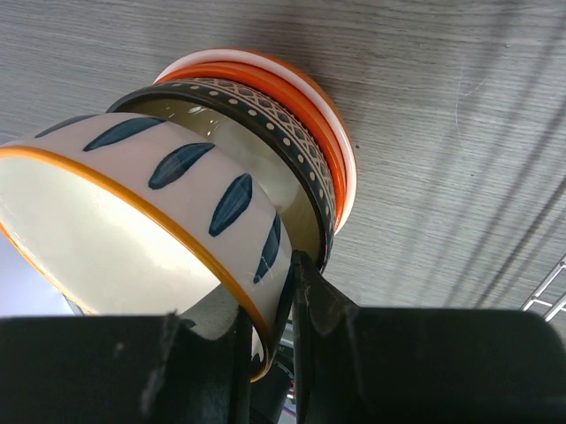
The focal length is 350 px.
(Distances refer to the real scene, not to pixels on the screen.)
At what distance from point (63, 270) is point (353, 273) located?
0.636 ft

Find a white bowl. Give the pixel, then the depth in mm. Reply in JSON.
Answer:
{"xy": [133, 221], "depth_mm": 155}

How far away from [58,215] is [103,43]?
0.15 metres

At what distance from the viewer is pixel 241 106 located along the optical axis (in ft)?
0.42

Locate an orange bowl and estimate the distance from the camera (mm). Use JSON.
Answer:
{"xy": [309, 98], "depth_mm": 159}

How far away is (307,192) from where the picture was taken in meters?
0.14

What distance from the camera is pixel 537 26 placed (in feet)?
0.48

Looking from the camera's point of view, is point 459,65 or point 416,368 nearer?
point 416,368

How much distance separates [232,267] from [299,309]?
0.075 feet

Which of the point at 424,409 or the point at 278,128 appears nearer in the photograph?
the point at 424,409

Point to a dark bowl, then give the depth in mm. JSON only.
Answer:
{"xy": [265, 115], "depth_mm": 132}

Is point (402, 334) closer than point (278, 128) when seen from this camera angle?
Yes

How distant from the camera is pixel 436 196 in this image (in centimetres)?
20.8

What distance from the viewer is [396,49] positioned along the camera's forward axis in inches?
6.70

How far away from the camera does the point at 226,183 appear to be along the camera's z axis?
3.67 inches

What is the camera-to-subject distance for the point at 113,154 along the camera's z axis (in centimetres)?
8.2

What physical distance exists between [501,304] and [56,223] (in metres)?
0.27

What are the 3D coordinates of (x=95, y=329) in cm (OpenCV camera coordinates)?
(-1.8, 1.1, 3.3)

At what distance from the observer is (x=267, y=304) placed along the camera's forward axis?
0.09 metres

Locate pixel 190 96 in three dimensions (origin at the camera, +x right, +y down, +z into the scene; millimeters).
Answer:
(-33, -42, 123)
